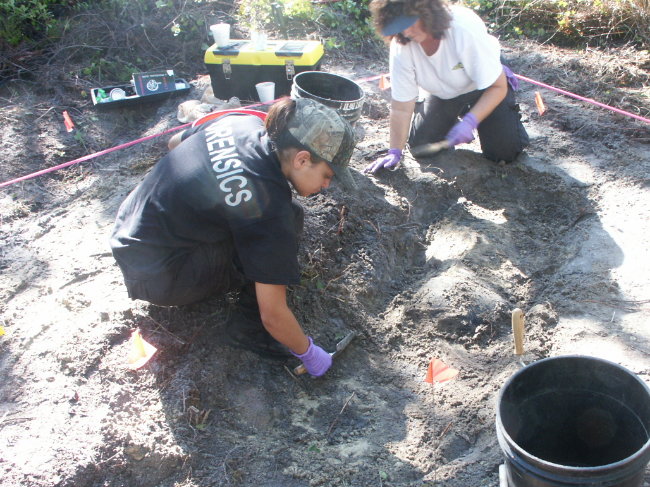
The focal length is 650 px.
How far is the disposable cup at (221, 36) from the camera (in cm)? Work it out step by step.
Edge pixels: (220, 23), (220, 47)
True span ≈ 12.8 cm
Span in pixels = 47 - 23 = 24 px
Distance = focal length × true span / span in pixels = 650 × 12.8 / 24 = 346.7 cm
